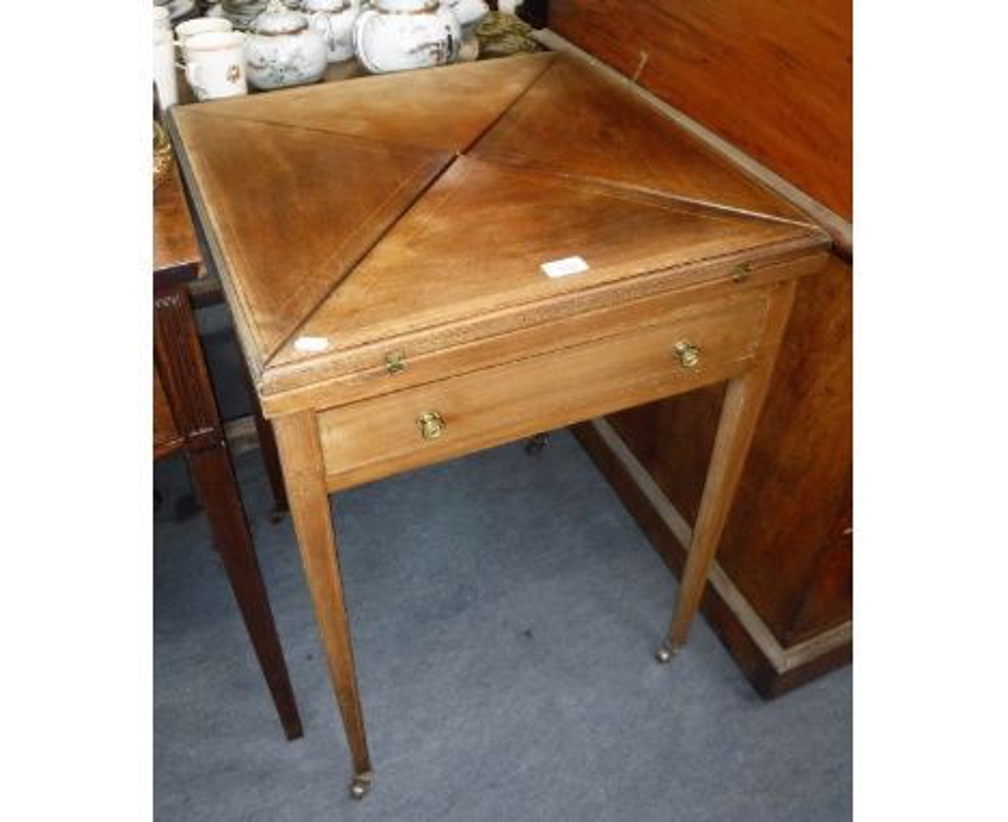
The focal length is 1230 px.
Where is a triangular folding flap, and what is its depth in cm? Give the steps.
Pixel: (513, 244)
Endpoints: (276, 356), (802, 227)
Apparent size = sqrt((802 - 276)**2 + (356 - 227)**2) = 542 px
True size ~ 52.4 cm
Distance from the camera = focal length * true size / apparent size = 1230 * 52.4 / 542 = 118.9 cm
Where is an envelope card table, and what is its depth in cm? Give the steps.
Pixel: (483, 280)
Endpoints: (225, 280), (813, 274)
Apparent size = sqrt((813 - 225)**2 + (280 - 274)**2) = 588 px
True size ~ 58.1 cm
Distance from the camera = focal length * true size / apparent size = 1230 * 58.1 / 588 = 121.5 cm
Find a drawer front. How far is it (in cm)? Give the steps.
Pixel: (539, 392)
Endpoints: (324, 457), (763, 323)
Apparent size = sqrt((763 - 324)**2 + (457 - 323)**2) = 459 px
True size ~ 45.0 cm
Distance from the camera = focal length * true size / apparent size = 1230 * 45.0 / 459 = 120.6 cm
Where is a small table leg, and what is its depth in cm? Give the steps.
Pixel: (218, 485)
Endpoints: (162, 291), (291, 739)
Apparent size = sqrt((291 - 162)**2 + (739 - 291)**2) = 466 px
True size ~ 45.6 cm
Distance from the camera = focal length * true size / apparent size = 1230 * 45.6 / 466 = 120.4 cm
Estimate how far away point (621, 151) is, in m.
1.360
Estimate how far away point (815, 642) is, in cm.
166.4
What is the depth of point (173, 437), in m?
1.188
